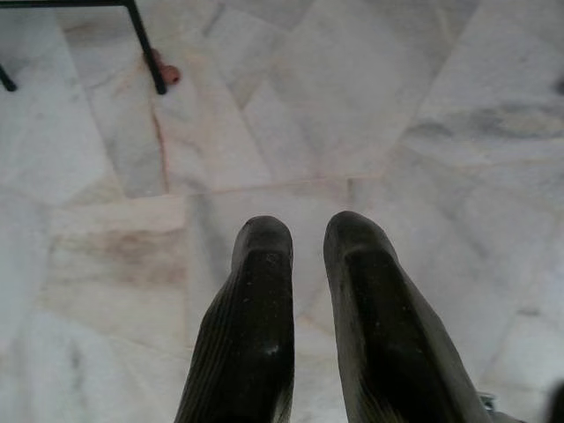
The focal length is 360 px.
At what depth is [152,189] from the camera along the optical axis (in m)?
0.758

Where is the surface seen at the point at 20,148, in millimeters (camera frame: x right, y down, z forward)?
(-627, -151, 844)

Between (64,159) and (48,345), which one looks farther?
(64,159)

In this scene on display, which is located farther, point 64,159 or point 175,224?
point 64,159

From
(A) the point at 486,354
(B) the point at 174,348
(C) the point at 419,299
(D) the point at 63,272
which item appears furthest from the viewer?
(D) the point at 63,272

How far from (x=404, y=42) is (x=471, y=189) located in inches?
14.47

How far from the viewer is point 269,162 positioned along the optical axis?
0.725 metres

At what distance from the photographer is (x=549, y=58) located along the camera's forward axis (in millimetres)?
739

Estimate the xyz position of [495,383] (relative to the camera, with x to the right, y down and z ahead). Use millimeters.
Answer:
(350, 284, 585)

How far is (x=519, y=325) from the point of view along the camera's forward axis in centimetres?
59.6

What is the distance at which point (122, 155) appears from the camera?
2.594 ft

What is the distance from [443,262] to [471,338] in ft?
0.441

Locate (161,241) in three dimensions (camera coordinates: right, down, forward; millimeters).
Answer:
(-250, 60, 729)

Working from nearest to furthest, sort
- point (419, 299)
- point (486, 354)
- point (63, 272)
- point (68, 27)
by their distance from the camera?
1. point (419, 299)
2. point (486, 354)
3. point (63, 272)
4. point (68, 27)

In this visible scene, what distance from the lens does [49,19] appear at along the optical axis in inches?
35.04

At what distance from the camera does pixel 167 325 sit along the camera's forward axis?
2.265ft

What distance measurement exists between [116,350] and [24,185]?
0.453m

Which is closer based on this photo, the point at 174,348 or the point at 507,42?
the point at 174,348

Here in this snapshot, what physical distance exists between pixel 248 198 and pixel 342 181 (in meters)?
0.189

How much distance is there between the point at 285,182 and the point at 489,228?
1.258 feet

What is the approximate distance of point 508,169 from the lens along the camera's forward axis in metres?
0.649

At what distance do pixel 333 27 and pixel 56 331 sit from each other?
2.910 feet

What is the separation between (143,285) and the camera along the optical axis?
716mm
